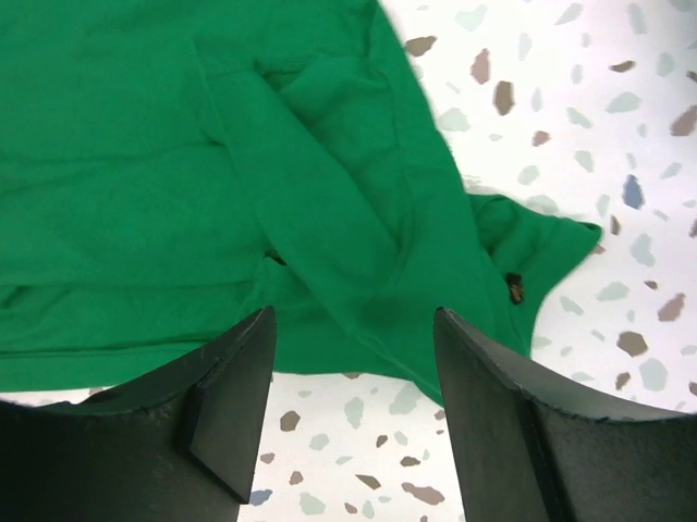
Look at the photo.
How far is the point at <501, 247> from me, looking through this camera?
About 25.5 centimeters.
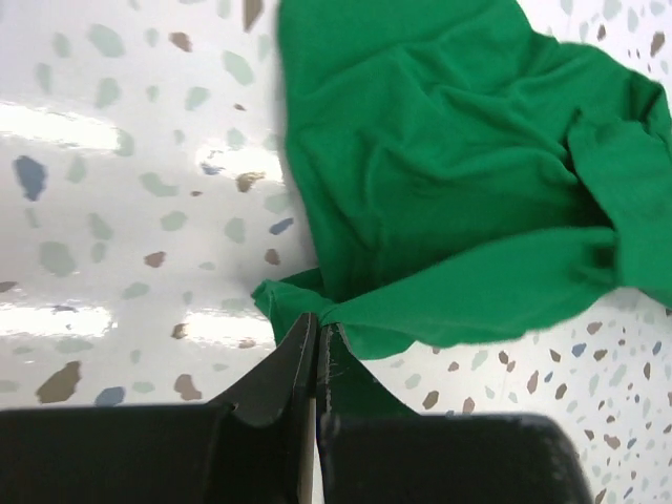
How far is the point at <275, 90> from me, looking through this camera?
About 24.1 centimeters.
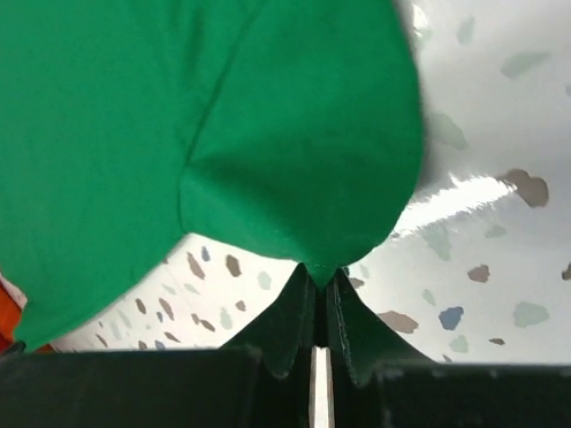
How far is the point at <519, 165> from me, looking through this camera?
About 15.3 centimeters.
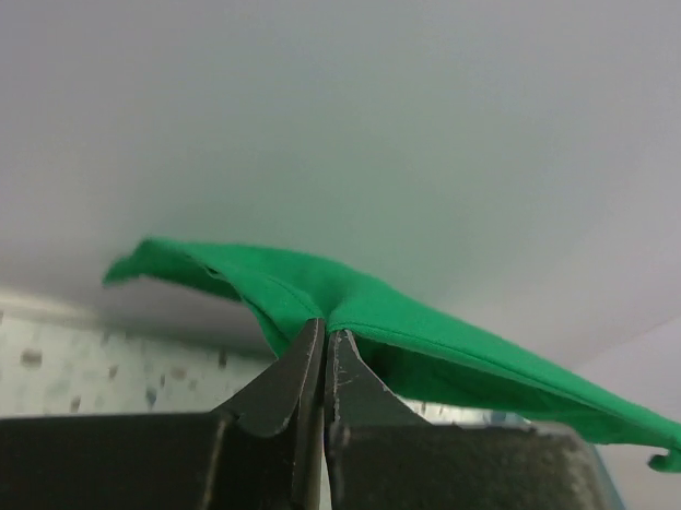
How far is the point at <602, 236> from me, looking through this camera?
About 56.3 centimeters.
